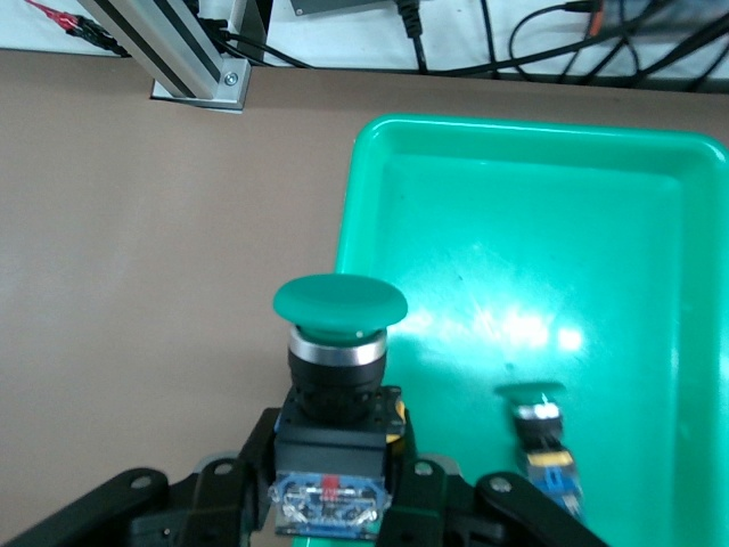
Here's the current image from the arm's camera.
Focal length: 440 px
[INFO] the point at [153, 300] depth (from camera) (m): 0.345
[INFO] the point at [68, 58] distance from viewpoint (m): 0.395
[INFO] distance from camera to the point at [433, 194] (m): 0.328
